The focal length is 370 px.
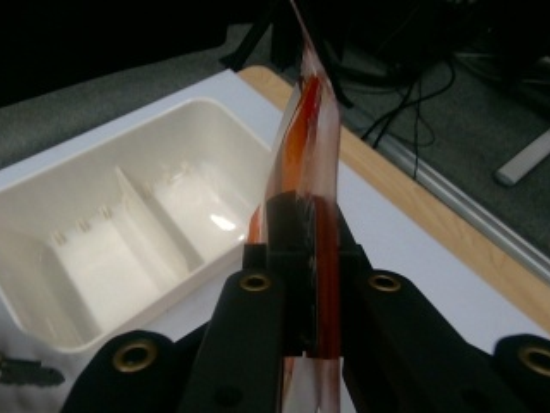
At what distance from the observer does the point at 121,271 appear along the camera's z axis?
0.357 meters

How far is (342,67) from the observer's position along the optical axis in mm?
1572

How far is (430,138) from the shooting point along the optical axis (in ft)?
4.754

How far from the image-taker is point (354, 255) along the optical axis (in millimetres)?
83

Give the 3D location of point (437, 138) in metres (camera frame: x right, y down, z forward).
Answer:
(0.621, -0.260, 1.452)

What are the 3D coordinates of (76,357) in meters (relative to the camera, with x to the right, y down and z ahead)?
(-0.169, 0.128, 0.309)

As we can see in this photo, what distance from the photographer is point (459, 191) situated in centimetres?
129.7

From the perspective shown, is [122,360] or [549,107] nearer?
[122,360]

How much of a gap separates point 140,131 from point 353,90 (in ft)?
4.525

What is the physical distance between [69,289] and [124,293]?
0.166ft

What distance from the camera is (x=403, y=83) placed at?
63.79 inches

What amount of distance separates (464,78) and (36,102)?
70.47 inches

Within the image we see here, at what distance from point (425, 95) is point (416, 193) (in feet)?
4.242

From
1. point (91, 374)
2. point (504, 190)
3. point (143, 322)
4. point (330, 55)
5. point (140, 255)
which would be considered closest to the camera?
point (91, 374)

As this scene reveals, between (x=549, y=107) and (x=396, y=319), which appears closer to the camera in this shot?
(x=396, y=319)

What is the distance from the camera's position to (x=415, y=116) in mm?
1515

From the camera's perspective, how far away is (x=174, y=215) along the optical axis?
1.302 feet

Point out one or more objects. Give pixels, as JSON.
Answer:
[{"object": "thin lid", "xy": [306, 155]}]
